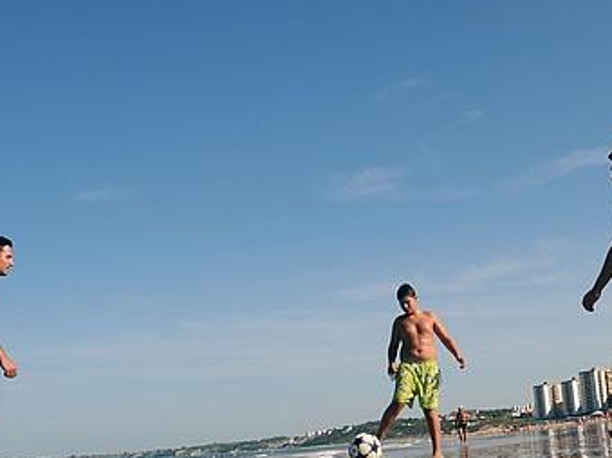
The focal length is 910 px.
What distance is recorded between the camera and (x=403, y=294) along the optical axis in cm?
1014

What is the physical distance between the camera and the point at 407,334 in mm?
9981

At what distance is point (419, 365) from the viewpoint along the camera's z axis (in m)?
9.83

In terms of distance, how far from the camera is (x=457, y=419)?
31.3 meters

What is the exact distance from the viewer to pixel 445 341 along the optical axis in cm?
1019

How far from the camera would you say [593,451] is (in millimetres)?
8232

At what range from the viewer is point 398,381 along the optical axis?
980 centimetres
